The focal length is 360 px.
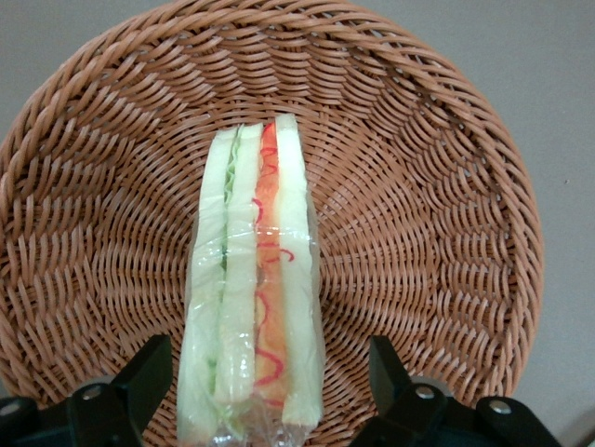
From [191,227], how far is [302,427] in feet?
0.47

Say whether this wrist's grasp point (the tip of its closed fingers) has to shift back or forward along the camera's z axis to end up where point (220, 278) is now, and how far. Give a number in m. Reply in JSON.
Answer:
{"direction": "back", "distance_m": 0.027}

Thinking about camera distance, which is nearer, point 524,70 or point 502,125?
point 502,125

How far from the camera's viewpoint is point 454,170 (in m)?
0.20

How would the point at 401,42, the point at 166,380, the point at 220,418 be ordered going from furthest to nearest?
the point at 401,42 > the point at 166,380 > the point at 220,418

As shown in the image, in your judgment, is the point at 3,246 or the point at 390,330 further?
the point at 390,330

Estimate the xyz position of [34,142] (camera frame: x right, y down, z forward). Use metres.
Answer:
(-0.128, -0.042, 0.173)

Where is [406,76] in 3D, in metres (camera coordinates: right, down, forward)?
(0.052, -0.074, 0.175)

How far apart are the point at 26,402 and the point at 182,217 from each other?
13.2 centimetres

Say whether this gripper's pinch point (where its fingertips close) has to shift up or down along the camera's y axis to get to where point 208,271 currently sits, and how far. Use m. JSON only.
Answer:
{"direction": "up", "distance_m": 0.036}

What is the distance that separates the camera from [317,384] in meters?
0.12

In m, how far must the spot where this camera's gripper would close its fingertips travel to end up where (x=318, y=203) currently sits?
0.09

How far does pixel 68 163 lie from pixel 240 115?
97 millimetres

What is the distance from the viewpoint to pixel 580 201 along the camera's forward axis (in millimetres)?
242

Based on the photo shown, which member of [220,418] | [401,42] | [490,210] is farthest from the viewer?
[490,210]

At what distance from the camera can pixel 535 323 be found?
0.19 metres

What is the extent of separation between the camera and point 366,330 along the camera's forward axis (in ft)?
0.77

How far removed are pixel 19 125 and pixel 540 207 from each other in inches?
12.07

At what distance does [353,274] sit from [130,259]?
0.14 metres

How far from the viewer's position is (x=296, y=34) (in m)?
0.17

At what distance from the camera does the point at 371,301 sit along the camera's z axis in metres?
0.23

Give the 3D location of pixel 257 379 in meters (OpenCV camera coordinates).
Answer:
(-0.014, 0.050, 0.119)

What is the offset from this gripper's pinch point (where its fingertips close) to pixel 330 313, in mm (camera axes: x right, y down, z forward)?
(32, 3, 70)

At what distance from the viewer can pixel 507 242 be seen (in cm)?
18.7

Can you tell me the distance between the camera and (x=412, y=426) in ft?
0.29

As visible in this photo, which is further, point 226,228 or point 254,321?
point 226,228

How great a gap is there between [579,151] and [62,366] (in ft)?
1.14
